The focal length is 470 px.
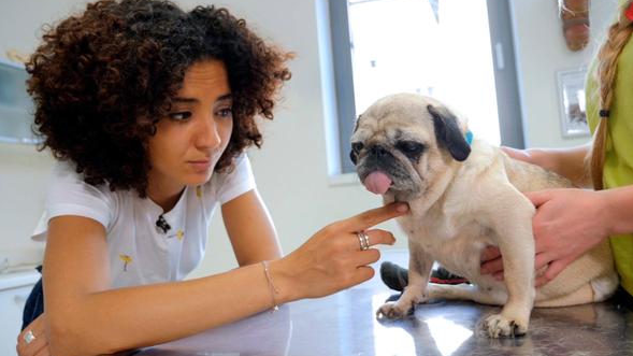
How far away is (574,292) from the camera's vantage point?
0.88m

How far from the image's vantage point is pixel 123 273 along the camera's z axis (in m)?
1.08

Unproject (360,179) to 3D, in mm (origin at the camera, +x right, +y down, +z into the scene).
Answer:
(80, 2, 853)

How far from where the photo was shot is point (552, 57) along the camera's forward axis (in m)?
1.99

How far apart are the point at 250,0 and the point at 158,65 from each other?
1741 mm

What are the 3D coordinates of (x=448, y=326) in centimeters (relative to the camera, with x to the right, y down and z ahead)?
(22, 25, 79)

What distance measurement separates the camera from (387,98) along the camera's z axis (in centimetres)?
92

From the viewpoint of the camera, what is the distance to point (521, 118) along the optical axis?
7.21ft

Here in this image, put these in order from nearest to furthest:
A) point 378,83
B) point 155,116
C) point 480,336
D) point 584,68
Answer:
point 480,336
point 155,116
point 584,68
point 378,83

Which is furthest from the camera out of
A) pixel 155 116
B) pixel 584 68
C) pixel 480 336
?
pixel 584 68

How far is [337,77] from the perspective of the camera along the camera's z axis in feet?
8.36

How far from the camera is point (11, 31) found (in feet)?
9.37

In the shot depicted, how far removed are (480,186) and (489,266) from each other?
0.16 m

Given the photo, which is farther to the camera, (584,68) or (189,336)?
(584,68)

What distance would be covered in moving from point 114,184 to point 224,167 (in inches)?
10.5

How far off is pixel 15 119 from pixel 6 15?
747mm

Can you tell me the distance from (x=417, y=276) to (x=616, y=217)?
0.38 metres

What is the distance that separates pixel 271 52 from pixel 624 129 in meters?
0.79

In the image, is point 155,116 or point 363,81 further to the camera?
point 363,81

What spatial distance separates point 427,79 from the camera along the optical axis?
7.89ft

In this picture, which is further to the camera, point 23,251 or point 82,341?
point 23,251

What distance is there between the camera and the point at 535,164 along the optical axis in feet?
3.69

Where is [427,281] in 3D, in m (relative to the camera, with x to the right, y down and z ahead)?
(0.23, 0.21, 0.97)
